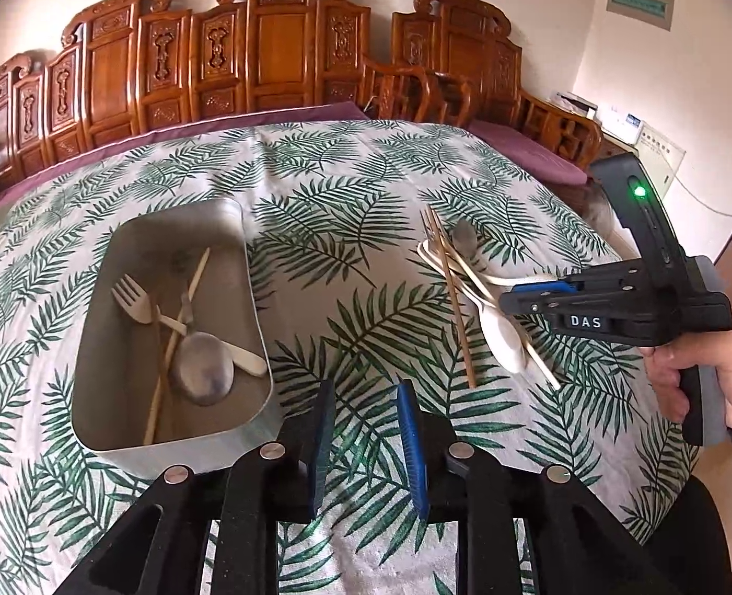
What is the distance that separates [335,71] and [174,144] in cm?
83.9

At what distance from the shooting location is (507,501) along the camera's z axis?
0.056 meters

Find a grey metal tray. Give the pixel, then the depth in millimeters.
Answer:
(227, 289), 247 millimeters

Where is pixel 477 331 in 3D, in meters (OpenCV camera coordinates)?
(0.091, 0.027, 0.250)

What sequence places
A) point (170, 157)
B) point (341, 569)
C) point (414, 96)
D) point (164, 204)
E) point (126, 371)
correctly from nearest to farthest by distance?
1. point (341, 569)
2. point (126, 371)
3. point (164, 204)
4. point (170, 157)
5. point (414, 96)

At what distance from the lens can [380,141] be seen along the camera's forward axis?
0.530 m

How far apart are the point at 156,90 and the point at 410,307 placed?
1275 mm

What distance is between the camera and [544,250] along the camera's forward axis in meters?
0.354

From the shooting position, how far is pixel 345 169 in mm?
430

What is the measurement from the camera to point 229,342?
0.701 feet

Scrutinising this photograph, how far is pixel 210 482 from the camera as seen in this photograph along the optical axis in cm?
6.7

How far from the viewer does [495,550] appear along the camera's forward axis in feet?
0.142

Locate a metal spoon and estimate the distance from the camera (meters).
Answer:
(203, 367), 0.195 meters

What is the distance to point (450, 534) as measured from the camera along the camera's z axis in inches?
5.56

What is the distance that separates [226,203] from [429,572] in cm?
30.3

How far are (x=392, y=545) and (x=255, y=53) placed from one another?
4.475 ft

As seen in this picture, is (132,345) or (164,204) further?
(164,204)

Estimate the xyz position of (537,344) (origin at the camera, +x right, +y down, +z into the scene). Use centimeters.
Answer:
(14.8, 4.0, 24.7)

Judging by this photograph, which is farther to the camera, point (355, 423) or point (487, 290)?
point (487, 290)
